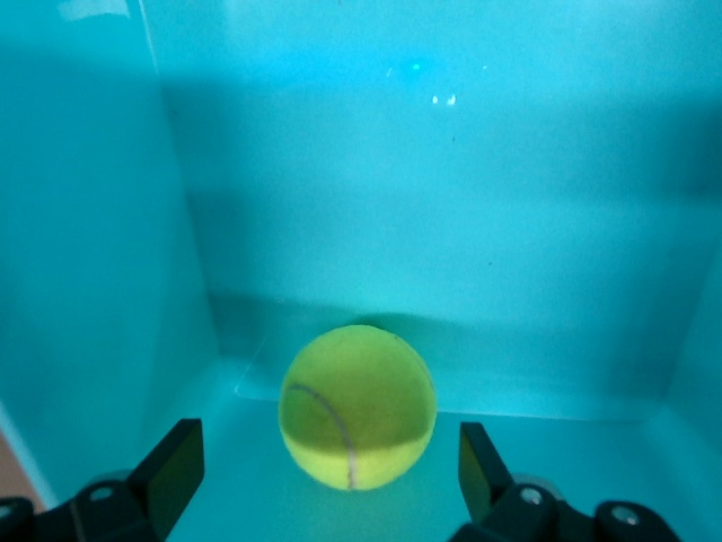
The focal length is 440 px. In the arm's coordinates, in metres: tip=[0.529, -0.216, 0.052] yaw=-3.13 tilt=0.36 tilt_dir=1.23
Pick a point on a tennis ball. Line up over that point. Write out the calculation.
Tennis ball: at (357, 409)
Spot straight below the gripper: (335, 431)
Gap right in the picture: about 0.008 m
Gap up in the picture: about 0.008 m
Picture right, in the arm's axes = (cos(yaw), sin(yaw)) = (cos(-3.13), sin(-3.13)) = (-1.000, -0.012)
Picture up, in the arm's axes = (-sin(yaw), cos(yaw)) = (0.012, -1.000)
Move = gap right * picture right + gap up * picture up = 0.008 * (-1.000, -0.012) + 0.008 * (0.012, -1.000) = (-0.008, -0.008) m
Goal = tip + move = (0.529, -0.216) + (-0.008, -0.008) = (0.521, -0.224) m
Distance to move = sqrt((-0.008)^2 + (-0.008)^2) = 0.011 m
Lined up to begin with (within 0.02 m)? 0.011 < 0.02, so yes
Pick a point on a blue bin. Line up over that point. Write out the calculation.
Blue bin: at (239, 180)
Spot straight below the gripper: (335, 431)
Gap right in the picture: about -0.047 m
Gap up in the picture: about 0.082 m
Picture right, in the arm's axes = (cos(yaw), sin(yaw)) = (cos(-3.13), sin(-3.13)) = (-1.000, -0.012)
Picture up, in the arm's axes = (-sin(yaw), cos(yaw)) = (0.012, -1.000)
Move = gap right * picture right + gap up * picture up = -0.047 * (-1.000, -0.012) + 0.082 * (0.012, -1.000) = (0.048, -0.081) m
Goal = tip + move = (0.529, -0.216) + (0.048, -0.081) = (0.577, -0.297) m
Distance to move = sqrt(0.048^2 + (-0.081)^2) = 0.094 m
Lined up to begin with (within 0.02 m)? 0.094 >= 0.02, so no
